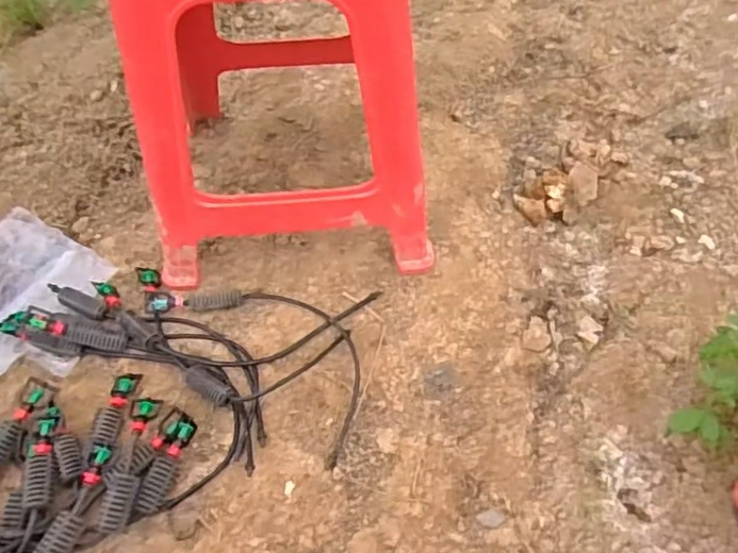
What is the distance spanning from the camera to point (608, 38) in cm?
119.2

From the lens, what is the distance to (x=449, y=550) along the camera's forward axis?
25.83 inches

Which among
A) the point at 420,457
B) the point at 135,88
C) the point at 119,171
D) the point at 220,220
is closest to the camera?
the point at 135,88

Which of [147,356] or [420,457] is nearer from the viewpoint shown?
[420,457]

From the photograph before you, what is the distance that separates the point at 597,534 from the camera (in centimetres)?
65.8

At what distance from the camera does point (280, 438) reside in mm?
725

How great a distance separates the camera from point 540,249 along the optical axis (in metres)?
0.902

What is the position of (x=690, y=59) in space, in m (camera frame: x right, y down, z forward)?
(0.588, -0.398, 1.145)

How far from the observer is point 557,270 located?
2.892ft

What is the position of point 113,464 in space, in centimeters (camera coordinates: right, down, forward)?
(-27.4, 20.2, 67.2)

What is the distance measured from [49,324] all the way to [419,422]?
0.466m

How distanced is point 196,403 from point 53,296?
10.58 inches

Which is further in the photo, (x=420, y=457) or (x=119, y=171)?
(x=119, y=171)

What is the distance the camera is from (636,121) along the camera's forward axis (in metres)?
1.067

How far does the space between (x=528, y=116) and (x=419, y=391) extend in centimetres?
57.2

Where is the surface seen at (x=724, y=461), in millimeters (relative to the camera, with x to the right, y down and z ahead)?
(397, 206, 700)

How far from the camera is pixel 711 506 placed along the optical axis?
2.194 ft

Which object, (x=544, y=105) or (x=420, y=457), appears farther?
(x=544, y=105)

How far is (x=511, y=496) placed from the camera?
679 millimetres

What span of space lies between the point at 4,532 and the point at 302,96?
0.795 metres

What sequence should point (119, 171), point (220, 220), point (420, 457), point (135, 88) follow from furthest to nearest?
point (119, 171), point (220, 220), point (420, 457), point (135, 88)

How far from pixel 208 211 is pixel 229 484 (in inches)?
12.72

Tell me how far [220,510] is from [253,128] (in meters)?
0.646
